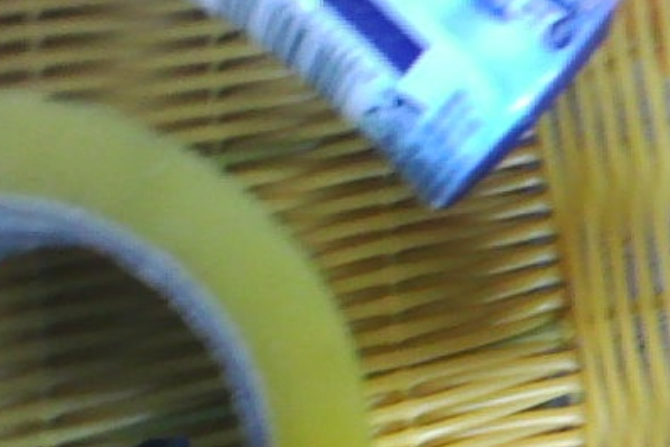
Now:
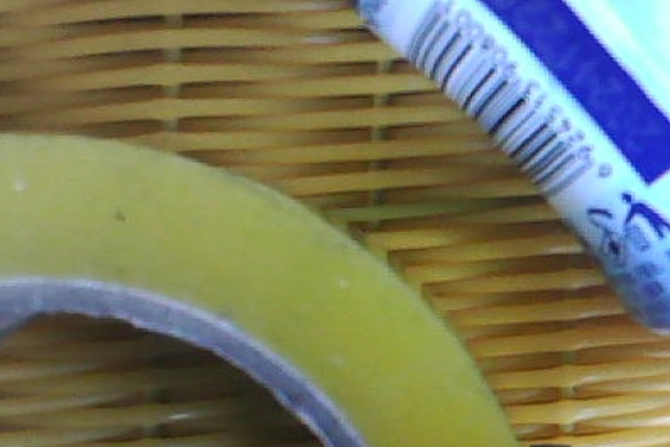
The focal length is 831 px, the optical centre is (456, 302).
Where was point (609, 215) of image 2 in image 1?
[380, 111]
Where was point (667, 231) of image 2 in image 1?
[420, 113]
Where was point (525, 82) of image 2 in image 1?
[305, 14]
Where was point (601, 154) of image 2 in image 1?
[366, 63]
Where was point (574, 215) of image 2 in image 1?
[359, 120]
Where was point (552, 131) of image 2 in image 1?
[330, 50]
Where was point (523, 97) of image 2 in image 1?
[306, 26]
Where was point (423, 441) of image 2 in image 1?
[246, 269]
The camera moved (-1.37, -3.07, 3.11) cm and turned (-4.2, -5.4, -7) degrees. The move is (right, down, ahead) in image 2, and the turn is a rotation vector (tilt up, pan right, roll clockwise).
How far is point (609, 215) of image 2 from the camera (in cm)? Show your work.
Match in image 1: (380, 111)
Lens distortion: small
With the camera's turn undone = (380, 111) rotated by (4.2, 5.4, 7) degrees = (486, 43)
Parallax in y = 43 - 215 = -172 px
Pixels from centre = 43 - 302 = -259 px
Depth = (focal length * move down - pixels from centre * move ahead) / parallax = (831 * (-3.07) - (-259) * 3.11) / (-172) = (-2551.17 - (-805.49)) / (-172) = -1745.68 / (-172) = 10.1 cm
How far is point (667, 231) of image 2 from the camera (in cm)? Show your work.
Match in image 1: (420, 113)
Lens distortion: small
With the camera's turn undone = (420, 113) rotated by (4.2, 5.4, 7) degrees = (526, 49)
Parallax in y = 49 - 231 = -182 px
Pixels from centre = 49 - 302 = -253 px
Depth = (focal length * move down - pixels from centre * move ahead) / parallax = (831 * (-3.07) - (-253) * 3.11) / (-182) = (-2551.17 - (-786.83)) / (-182) = -1764.34 / (-182) = 9.7 cm
